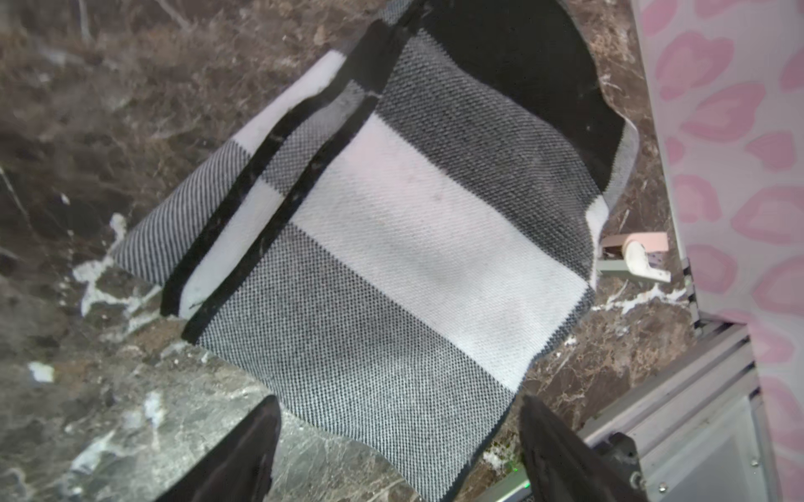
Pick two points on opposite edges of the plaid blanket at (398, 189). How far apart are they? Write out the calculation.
Real size ≈ 20.3 cm
Opposite edges: (274, 100), (578, 320)
Size in the image = √((578 − 274)² + (320 − 100)²) = 375 px
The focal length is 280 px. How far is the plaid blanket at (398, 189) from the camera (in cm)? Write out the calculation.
Distance = focal length × real size / size in the image = 280 × 20.3 / 375 = 15.2 cm
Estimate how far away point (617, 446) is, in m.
0.241
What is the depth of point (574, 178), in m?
0.189
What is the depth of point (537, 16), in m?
0.186
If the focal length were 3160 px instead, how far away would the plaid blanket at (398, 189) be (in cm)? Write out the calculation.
Distance = focal length × real size / size in the image = 3160 × 20.3 / 375 = 171.1 cm
